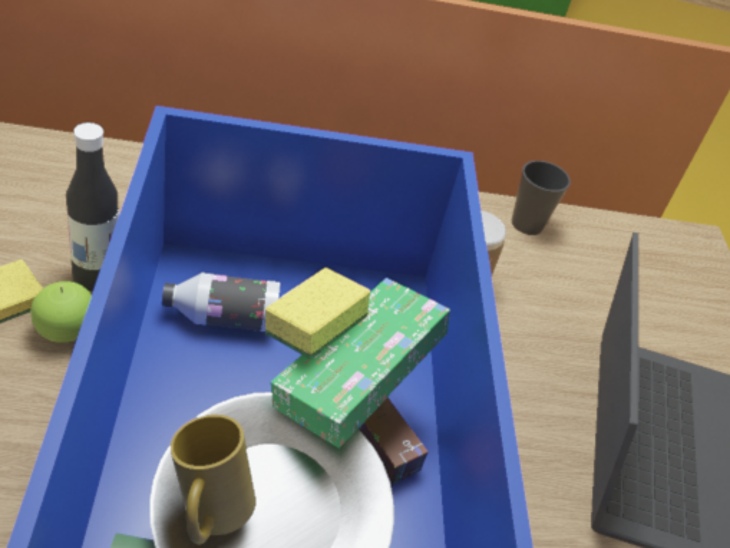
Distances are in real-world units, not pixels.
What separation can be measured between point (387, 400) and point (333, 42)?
2.270 feet

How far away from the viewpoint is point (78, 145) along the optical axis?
0.953 metres

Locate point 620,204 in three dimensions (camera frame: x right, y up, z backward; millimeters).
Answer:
(510, 139, -1658)

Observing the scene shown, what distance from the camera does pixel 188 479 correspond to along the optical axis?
2.424 ft

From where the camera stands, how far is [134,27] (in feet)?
4.597

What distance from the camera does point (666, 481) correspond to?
1016 mm

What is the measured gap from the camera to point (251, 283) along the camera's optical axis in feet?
3.471

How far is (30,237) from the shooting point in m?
1.140

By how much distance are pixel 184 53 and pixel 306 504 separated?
88.3cm

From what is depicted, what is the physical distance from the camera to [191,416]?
0.980 meters

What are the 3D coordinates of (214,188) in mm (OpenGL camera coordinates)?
(-197, 112, -1101)

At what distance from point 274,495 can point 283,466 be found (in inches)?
1.23

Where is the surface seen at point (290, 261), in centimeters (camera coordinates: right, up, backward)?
(-10.5, 1.8, -118.8)

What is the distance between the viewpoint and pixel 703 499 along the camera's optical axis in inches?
39.65

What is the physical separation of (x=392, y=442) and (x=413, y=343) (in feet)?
0.433

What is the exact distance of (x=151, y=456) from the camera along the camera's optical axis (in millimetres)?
935

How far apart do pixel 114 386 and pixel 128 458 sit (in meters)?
0.082
